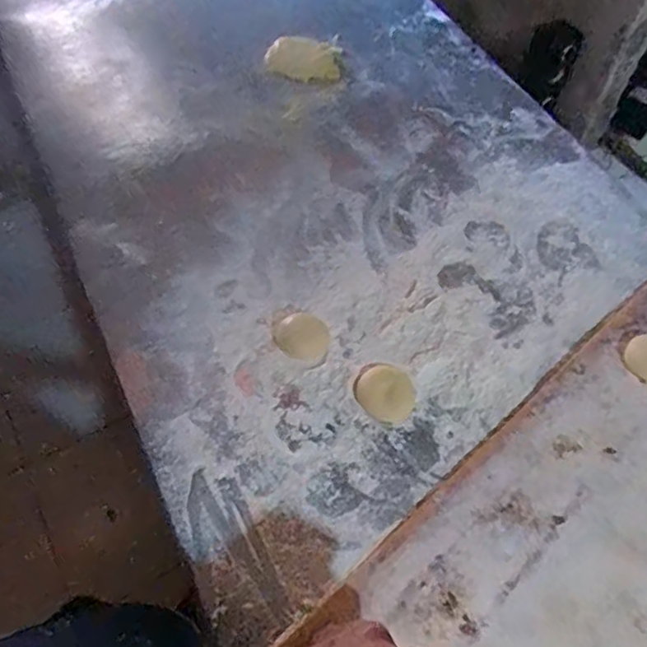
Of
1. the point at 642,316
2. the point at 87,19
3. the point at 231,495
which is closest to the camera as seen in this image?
the point at 231,495

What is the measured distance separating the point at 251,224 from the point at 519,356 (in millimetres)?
336

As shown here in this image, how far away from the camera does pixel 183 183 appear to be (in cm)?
72.3

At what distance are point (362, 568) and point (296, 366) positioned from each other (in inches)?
7.73

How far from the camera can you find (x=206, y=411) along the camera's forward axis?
55.5 centimetres

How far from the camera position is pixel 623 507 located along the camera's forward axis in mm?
517

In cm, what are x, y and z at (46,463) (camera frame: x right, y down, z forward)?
(-18.9, 9.5, 40.2)

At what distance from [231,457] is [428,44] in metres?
0.698

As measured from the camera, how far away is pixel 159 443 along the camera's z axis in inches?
21.06

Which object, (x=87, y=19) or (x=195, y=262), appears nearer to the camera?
(x=195, y=262)

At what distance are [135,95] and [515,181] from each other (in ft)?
1.691

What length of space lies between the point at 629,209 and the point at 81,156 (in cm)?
67.8

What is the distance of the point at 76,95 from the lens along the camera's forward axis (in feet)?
2.607

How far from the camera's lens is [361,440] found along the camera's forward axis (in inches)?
21.66

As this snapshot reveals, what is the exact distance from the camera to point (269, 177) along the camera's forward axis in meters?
0.736

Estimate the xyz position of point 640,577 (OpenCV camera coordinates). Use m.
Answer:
(0.261, 0.209, 0.486)

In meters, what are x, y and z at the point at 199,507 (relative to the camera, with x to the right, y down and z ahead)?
(-0.107, 0.158, 0.507)

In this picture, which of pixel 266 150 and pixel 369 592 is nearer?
pixel 369 592

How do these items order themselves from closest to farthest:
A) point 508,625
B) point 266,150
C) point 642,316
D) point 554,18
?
1. point 508,625
2. point 642,316
3. point 266,150
4. point 554,18

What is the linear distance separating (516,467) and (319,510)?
0.183 m

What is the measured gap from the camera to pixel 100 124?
765mm

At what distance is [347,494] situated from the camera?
0.522 meters
